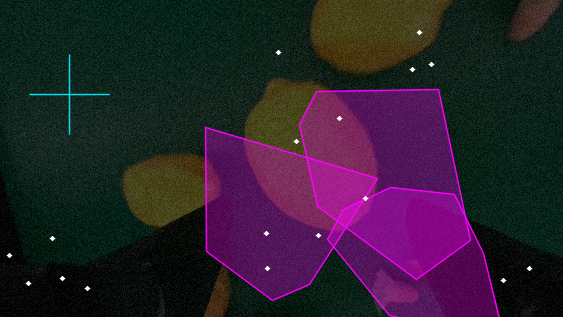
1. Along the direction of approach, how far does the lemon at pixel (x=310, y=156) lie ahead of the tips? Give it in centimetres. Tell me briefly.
3.6 centimeters more.
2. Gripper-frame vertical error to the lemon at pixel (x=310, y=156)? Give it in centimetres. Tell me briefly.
Approximately 1.0 centimeters up.
